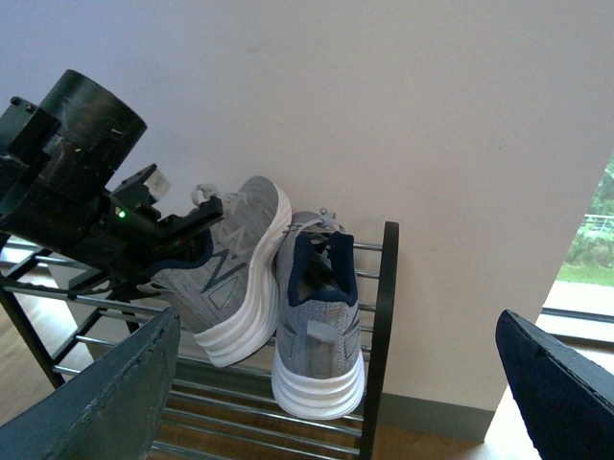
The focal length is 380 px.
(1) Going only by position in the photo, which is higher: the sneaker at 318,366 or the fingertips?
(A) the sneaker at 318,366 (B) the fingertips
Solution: (B) the fingertips
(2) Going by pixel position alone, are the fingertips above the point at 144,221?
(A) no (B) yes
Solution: (A) no
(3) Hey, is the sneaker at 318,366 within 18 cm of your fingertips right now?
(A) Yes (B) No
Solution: (B) No
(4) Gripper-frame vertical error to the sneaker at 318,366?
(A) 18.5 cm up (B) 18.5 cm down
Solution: (B) 18.5 cm down
